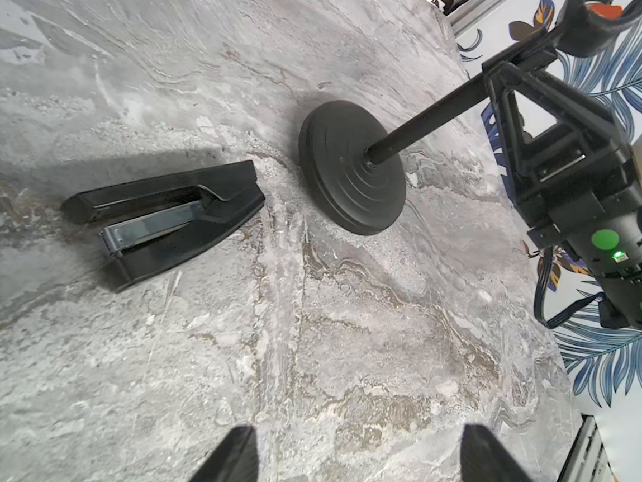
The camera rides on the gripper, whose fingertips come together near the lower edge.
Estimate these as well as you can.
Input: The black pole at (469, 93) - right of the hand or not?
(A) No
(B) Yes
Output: B
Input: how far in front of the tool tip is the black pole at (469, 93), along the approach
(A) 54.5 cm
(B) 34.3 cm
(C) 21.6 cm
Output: C
